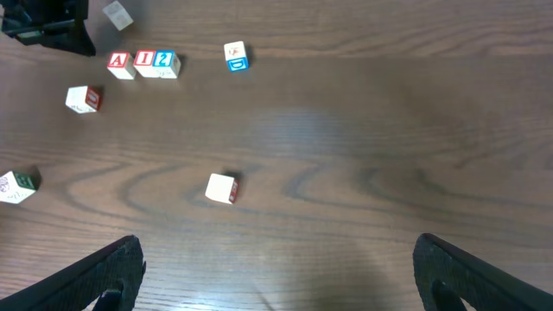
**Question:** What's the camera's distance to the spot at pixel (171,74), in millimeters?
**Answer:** around 441mm

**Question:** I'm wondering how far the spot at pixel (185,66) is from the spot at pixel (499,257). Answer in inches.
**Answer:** around 19.9in

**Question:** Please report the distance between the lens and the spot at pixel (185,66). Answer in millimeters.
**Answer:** around 455mm

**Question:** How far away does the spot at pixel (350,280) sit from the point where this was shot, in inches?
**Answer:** around 13.1in

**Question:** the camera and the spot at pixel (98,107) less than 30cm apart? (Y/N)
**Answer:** N

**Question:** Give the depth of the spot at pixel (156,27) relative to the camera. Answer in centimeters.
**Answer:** around 48.9cm

